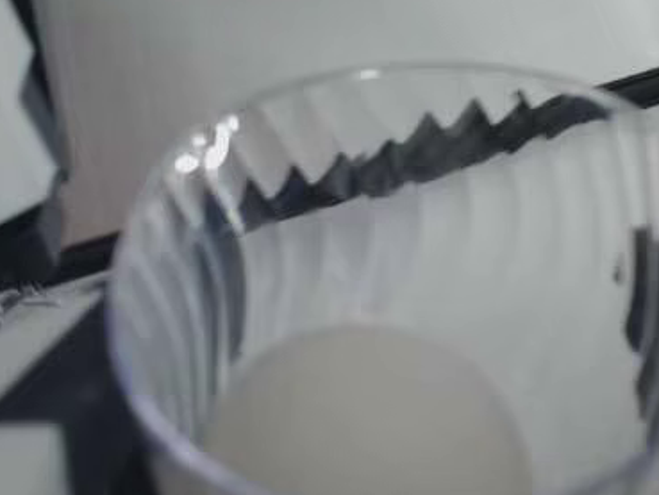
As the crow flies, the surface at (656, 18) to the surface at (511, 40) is 0.11 metres.
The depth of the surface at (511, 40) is 0.85 metres.
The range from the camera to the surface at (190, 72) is 0.89 metres.
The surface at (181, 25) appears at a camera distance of 0.88 metres.
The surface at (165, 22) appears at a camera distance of 0.88 metres.
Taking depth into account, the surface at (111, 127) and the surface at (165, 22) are 0.10 metres apart.
